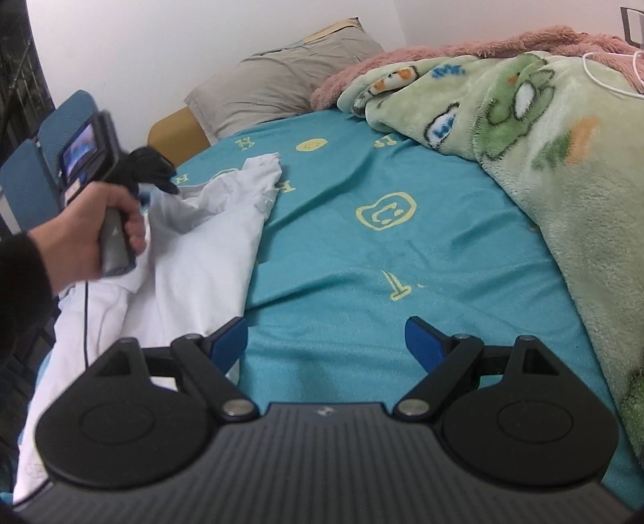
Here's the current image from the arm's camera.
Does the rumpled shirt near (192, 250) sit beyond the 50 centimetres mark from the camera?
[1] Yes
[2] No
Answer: 2
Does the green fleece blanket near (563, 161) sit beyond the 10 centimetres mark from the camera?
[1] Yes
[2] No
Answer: 1
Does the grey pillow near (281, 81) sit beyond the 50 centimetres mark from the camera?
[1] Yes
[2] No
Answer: 1
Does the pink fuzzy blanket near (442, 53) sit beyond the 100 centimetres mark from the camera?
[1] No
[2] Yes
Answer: 1
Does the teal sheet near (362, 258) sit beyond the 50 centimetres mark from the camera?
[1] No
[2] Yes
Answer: 1
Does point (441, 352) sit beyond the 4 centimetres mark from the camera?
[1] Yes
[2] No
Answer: 1
